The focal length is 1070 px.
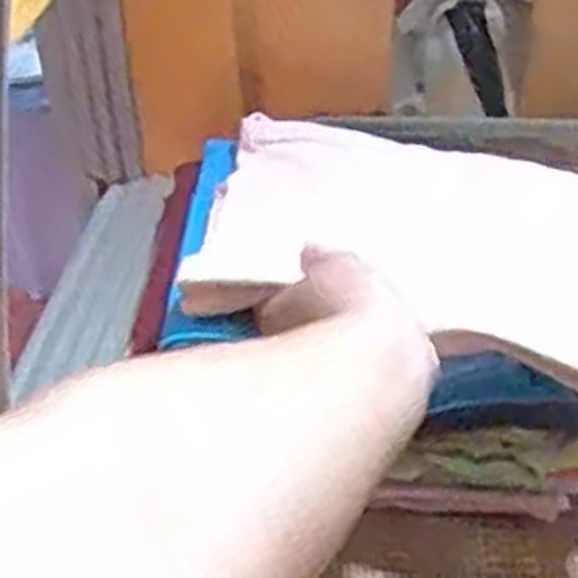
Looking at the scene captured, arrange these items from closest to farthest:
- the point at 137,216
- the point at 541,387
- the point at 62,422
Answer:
the point at 62,422 → the point at 541,387 → the point at 137,216

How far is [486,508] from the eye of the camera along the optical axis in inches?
22.79

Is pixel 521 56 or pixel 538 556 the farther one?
pixel 521 56

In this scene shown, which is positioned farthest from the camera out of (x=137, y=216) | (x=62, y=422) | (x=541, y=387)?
(x=137, y=216)

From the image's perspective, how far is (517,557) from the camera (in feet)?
1.86

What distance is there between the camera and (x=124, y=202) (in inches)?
28.44

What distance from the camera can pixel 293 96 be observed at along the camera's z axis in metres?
0.78

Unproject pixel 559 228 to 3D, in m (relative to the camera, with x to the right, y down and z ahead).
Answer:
(0.153, -0.035, 0.601)

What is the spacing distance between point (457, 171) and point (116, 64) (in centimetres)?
24.0

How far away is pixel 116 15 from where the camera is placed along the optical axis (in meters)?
0.69

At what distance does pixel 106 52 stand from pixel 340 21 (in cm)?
16.0

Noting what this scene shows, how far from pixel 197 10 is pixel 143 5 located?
0.04 metres

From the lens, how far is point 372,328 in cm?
43.9

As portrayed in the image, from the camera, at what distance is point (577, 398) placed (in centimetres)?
52.8

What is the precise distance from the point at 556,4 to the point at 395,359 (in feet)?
1.23

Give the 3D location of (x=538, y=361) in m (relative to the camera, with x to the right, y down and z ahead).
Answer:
(0.122, 0.035, 0.520)

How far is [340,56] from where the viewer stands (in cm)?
75.9

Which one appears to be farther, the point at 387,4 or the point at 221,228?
the point at 387,4

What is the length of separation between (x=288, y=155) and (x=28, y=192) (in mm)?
206

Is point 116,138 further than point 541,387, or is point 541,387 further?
point 116,138

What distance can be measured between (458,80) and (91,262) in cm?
28.9

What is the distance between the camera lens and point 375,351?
1.393 feet

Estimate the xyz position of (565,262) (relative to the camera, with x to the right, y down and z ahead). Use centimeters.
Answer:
(15.2, -1.5, 58.2)
